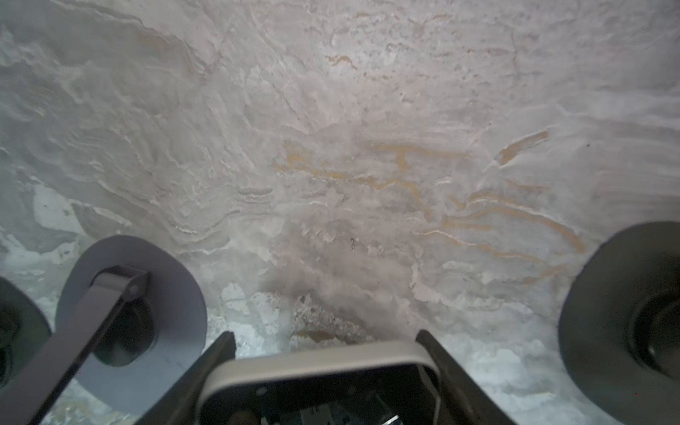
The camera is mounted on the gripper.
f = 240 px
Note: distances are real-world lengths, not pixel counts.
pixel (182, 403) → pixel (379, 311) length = 8.1 centimetres
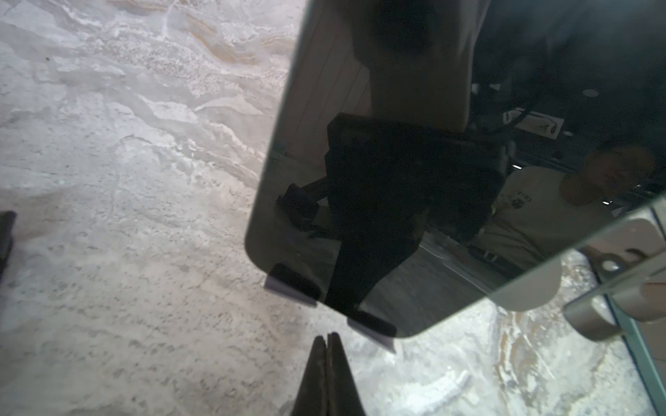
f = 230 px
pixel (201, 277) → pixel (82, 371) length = 5.1 centimetres
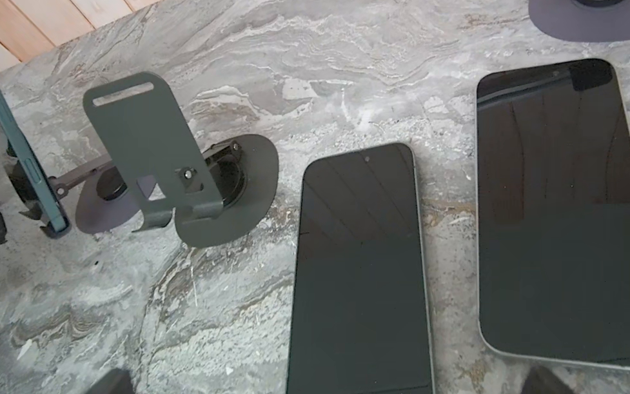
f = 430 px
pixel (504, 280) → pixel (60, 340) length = 28.0 centimetres
